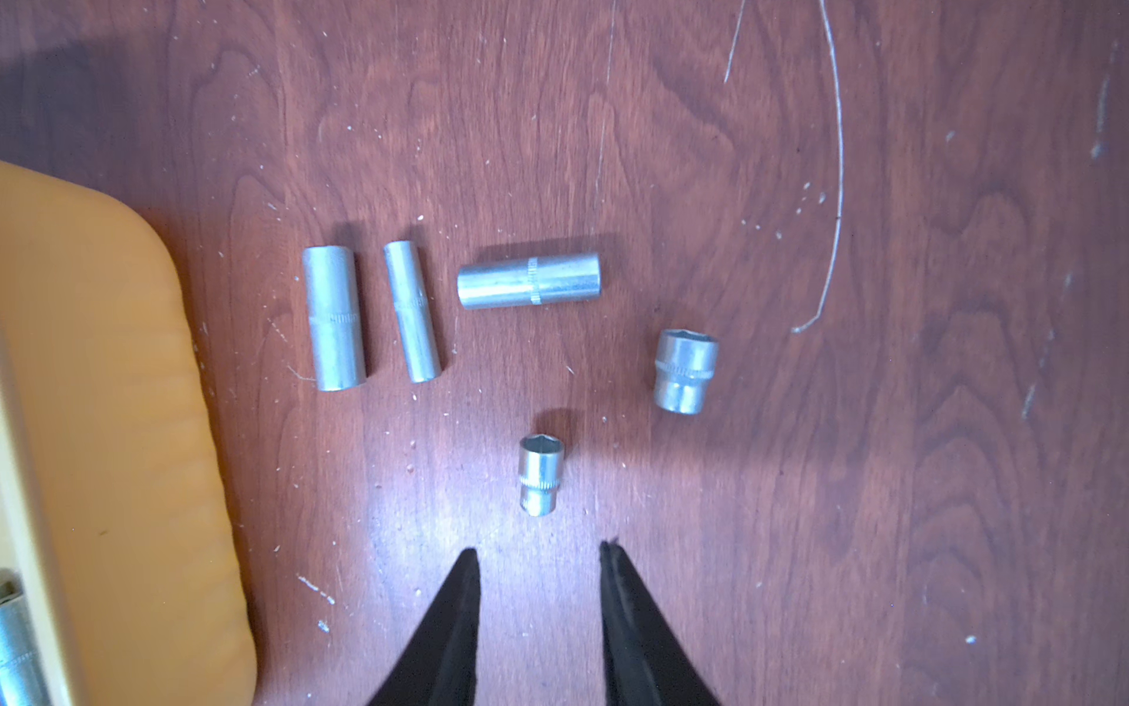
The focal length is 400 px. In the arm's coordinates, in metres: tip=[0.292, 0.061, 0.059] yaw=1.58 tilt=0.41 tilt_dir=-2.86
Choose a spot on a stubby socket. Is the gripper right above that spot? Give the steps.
Stubby socket: pixel (542, 475)
Where the gripper would land: (568, 487)
Error right in the image ≈ -0.008 m
Error up in the image ≈ 0.009 m
Image right, in the arm's axes = (cos(yaw), sin(yaw)) = (cos(1.58), sin(1.58)) = (-0.009, 1.000)
Image up, in the arm's axes = (-sin(yaw), cos(yaw)) = (-1.000, -0.009)
Move = error right · image right + error up · image up = -0.008 · (-0.009, 1.000) + 0.009 · (-1.000, -0.009) = (-0.009, -0.008) m
Goal = tip + move = (0.292, 0.061) + (-0.009, -0.008) = (0.283, 0.053) m
Distance to move = √((-0.009)² + (-0.008)²) = 0.012 m
Lined up (within 0.02 m)? 0.012 < 0.02, so yes
